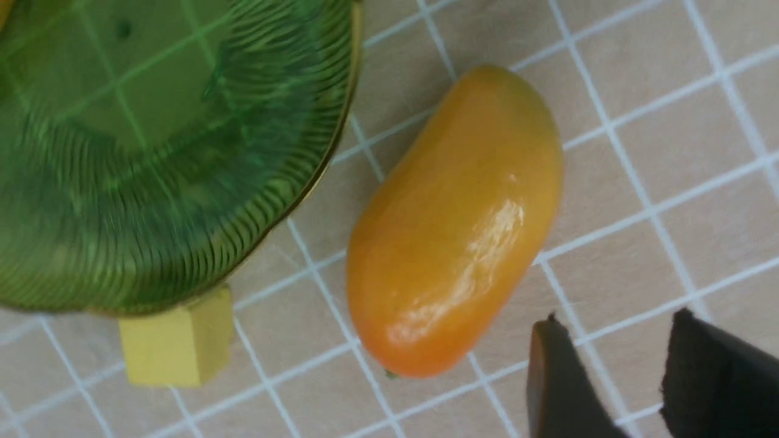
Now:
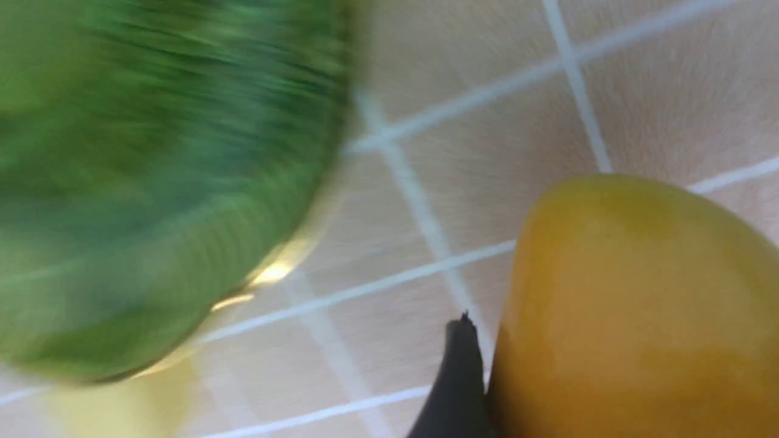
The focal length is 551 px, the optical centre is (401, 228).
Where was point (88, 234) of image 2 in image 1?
[169, 219]
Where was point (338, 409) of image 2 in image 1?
[338, 346]
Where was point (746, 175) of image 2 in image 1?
[571, 139]
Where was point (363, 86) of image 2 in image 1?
[356, 107]
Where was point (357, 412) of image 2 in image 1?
[352, 347]
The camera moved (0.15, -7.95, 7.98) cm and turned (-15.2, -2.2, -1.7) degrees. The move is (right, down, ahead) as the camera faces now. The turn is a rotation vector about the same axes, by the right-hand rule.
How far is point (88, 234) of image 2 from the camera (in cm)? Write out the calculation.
Same point in image 1: (169, 219)
Lens distortion: small
Without the rotation = (169, 219) rotated by (15.2, 2.2, 1.7) degrees = (187, 63)
Disparity in y = 63 - 234 = -171 px
Pixels from centre = 63 - 228 = -165 px
Depth = (focal length × move down - pixels from centre × move ahead) / disparity = (551 × (-7.95) - (-165) × 7.98) / (-171) = (-4380.45 - (-1316.7)) / (-171) = -3063.75 / (-171) = 17.9 cm
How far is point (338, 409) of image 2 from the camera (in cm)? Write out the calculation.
Same point in image 1: (338, 346)
Lens distortion: small
Without the rotation = (338, 346) rotated by (15.2, 2.2, 1.7) degrees = (359, 196)
Disparity in y = 196 - 409 = -213 px
Pixels from centre = 196 - 228 = -32 px
Depth = (focal length × move down - pixels from centre × move ahead) / disparity = (551 × (-7.95) - (-32) × 7.98) / (-213) = (-4380.45 - (-255.36)) / (-213) = -4125.09 / (-213) = 19.4 cm
